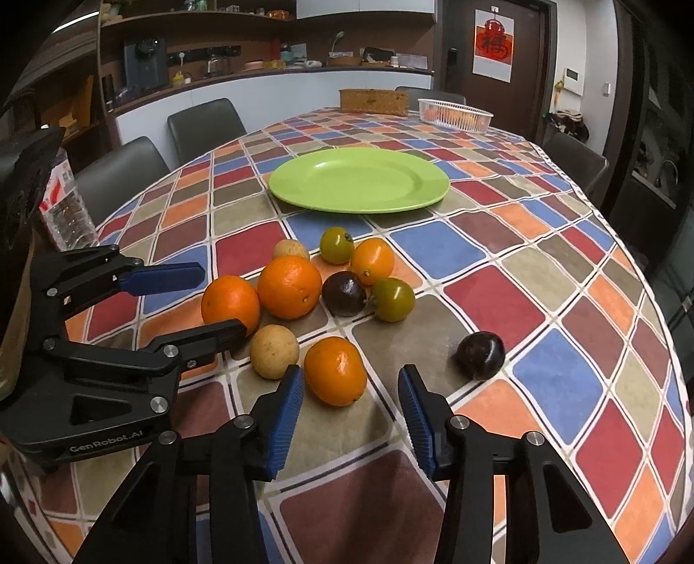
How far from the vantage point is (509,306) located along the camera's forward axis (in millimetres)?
178

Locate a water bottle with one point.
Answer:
(65, 213)

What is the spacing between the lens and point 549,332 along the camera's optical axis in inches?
6.30

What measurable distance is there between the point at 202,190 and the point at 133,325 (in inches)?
10.22

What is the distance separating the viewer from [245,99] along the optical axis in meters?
1.05

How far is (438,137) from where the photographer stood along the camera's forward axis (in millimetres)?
550

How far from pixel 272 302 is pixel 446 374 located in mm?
109

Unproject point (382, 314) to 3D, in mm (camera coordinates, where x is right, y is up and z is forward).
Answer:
(19, -9, 160)

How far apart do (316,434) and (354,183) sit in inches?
11.02

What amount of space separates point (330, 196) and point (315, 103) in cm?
198.8

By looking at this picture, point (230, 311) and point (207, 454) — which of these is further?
point (230, 311)

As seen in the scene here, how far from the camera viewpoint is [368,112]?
80.6 centimetres

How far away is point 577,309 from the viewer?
17.4cm

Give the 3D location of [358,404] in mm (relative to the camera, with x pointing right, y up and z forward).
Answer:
(4, -55, 133)

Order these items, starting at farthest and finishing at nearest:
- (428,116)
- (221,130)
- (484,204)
(221,130), (428,116), (484,204)

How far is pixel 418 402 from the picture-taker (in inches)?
3.44

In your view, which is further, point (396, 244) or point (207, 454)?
point (396, 244)

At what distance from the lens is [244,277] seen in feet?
0.66

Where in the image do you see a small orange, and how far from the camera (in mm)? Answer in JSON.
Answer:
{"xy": [334, 371], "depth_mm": 120}

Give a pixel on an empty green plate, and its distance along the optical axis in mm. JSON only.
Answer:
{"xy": [360, 178], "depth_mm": 318}
